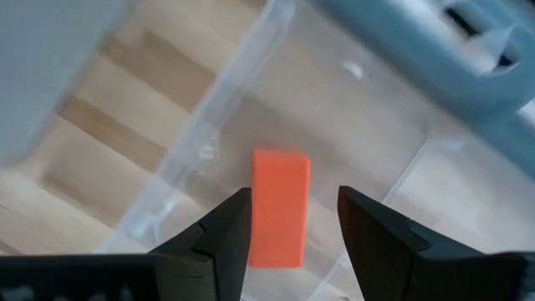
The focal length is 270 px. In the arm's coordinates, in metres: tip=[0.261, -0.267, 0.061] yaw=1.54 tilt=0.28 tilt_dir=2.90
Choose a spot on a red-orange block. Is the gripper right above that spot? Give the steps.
Red-orange block: at (280, 219)
Where the gripper would land: (289, 182)
Offset right in the picture ≈ -0.004 m
Offset up in the picture ≈ -0.020 m
Picture right, in the arm's axes = (cos(yaw), sin(yaw)) = (cos(1.54), sin(1.54)) = (0.031, 1.000)
Picture up, in the arm's axes = (-sin(yaw), cos(yaw)) = (-1.000, 0.031)
Move = offset right · picture right + offset up · picture up = -0.004 · (0.031, 1.000) + (-0.020) · (-1.000, 0.031) = (0.020, -0.005) m
Goal = tip + move = (0.261, -0.267) + (0.020, -0.005) = (0.281, -0.272) m
Length of the move = √(0.020² + (-0.005)²) = 0.021 m
Lined up (within 0.02 m)? 0.021 ≥ 0.02, so no
